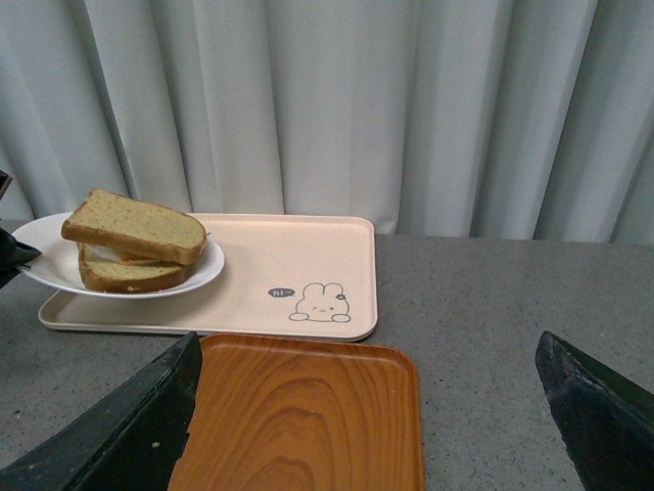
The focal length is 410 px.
> Say whether point x=30, y=146 is located less than 100 centimeters from the camera that shot this.
yes
> Tell me: point x=376, y=247 or point x=87, y=453, which is nearer the camera?
point x=87, y=453
> closest to cam between point x=265, y=109 and point x=381, y=399?
point x=381, y=399
> How far apart, point to point, are point x=265, y=109 and point x=460, y=123, in cm? Round it.
around 26 centimeters
> Compute the depth of point x=460, y=123 in camera coordinates. (Unit: cm) Round it.
around 54 centimeters
> how far apart point x=87, y=453 and point x=30, y=146
(Unit: cm) Round it.
around 69 centimeters
